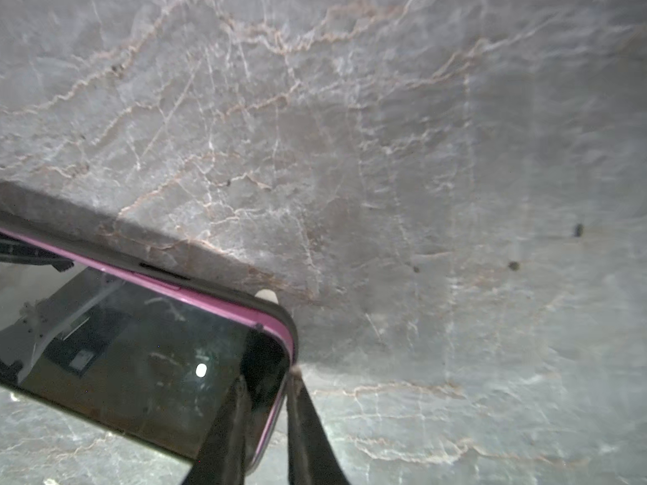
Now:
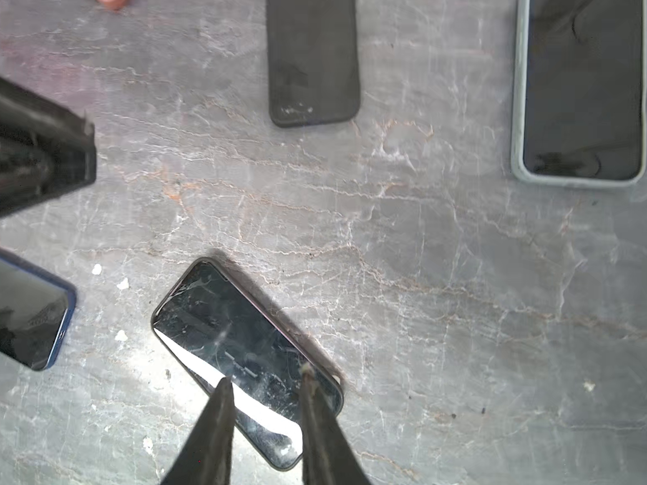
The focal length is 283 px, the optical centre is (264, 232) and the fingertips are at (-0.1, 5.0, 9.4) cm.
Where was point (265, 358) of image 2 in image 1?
[120, 334]
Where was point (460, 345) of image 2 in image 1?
[507, 108]
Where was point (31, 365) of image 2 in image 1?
out of view
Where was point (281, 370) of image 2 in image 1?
[155, 339]
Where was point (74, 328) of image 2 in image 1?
out of view
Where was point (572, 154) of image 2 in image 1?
out of view
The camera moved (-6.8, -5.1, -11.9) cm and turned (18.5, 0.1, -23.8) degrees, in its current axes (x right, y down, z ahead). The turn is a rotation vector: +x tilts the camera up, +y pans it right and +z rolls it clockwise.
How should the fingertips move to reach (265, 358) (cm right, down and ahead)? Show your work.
Match in image 1: (120, 334)
Lens distortion: small
With the camera's turn undone = (120, 334) rotated by (-18.5, -0.1, 23.8) degrees = (44, 368)
Disparity in x = 44 - 265 = -221 px
Pixels from centre = 44 - 264 = -220 px
Depth = (focal length * move right - pixels from centre * move ahead) / disparity = (283 * (-6.8) - (-220) * (-11.9)) / (-221) = (-1924.4 - 2618) / (-221) = -4542.4 / (-221) = 20.6 cm
Right of the camera: about 0.1 cm
Down from the camera: about 8.6 cm
From the fingertips = (right, down, depth) - fingertips = (0.1, 8.6, 20.6) - (-0.1, 5.0, 9.4) = (0.2, 3.6, 11.2) cm
Would closing now pinch that exact spot? no
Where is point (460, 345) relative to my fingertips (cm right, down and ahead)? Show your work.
Match in image 1: (507, 108)
Lens distortion: small
With the camera's turn undone = (507, 108) rotated by (-18.5, -0.1, 23.8) degrees = (509, 306)
Disparity in x = 509 - 460 = 49 px
Pixels from centre = 509 - 264 = 245 px
Depth = (focal length * move right - pixels from centre * move ahead) / disparity = (283 * (-6.8) - 245 * (-11.9)) / 49 = (-1924.4 - (-2915.5)) / 49 = 991.1 / 49 = 20.2 cm
Right of the camera: about 14.0 cm
Down from the camera: about 7.6 cm
From the fingertips = (right, down, depth) - fingertips = (14.0, 7.6, 20.2) - (-0.1, 5.0, 9.4) = (14.1, 2.6, 10.8) cm
Would closing now pinch that exact spot? no
